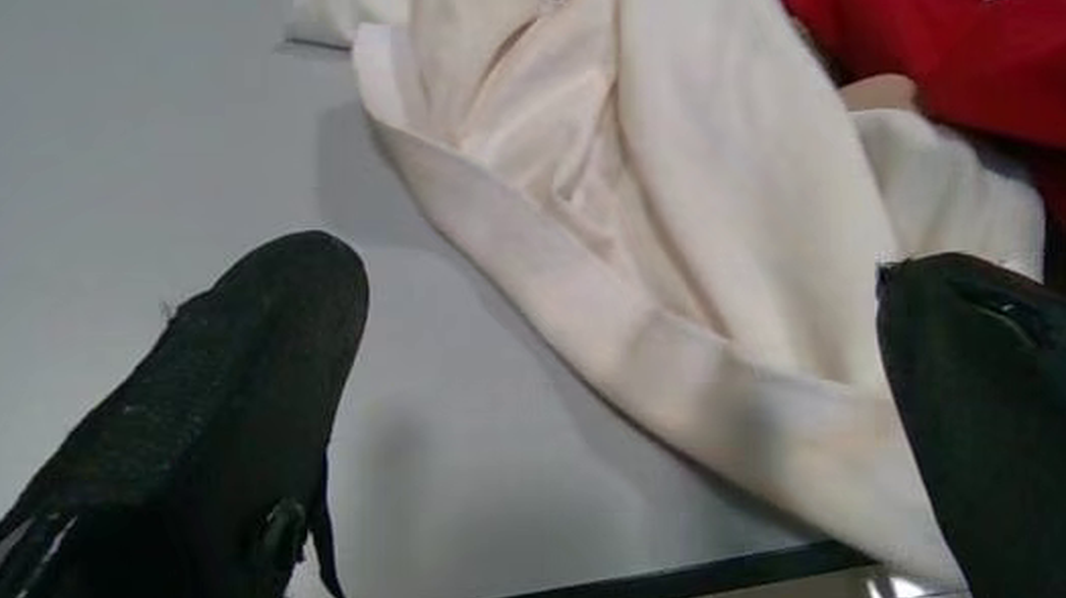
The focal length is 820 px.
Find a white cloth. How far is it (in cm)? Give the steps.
Position in the image: (645, 159)
Edge pixels: (524, 312), (811, 56)
Apparent size = √((811 − 524)² + (312 − 56)²) = 385 px
Real size ≈ 12.1 cm
Depth = focal length × real size ÷ apparent size = 820 × 12.1 ÷ 385 = 25.8 cm
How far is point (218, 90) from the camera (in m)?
0.35
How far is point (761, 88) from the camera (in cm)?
25.2
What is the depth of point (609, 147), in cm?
26.3
